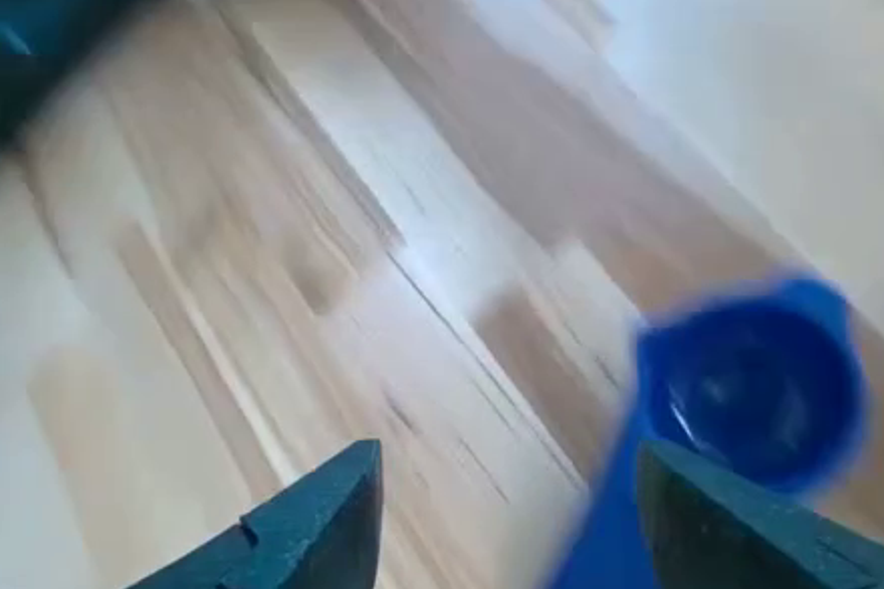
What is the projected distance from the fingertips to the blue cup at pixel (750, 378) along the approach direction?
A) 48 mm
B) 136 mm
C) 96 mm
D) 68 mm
D) 68 mm

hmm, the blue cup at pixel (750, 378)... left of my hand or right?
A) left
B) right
B) right

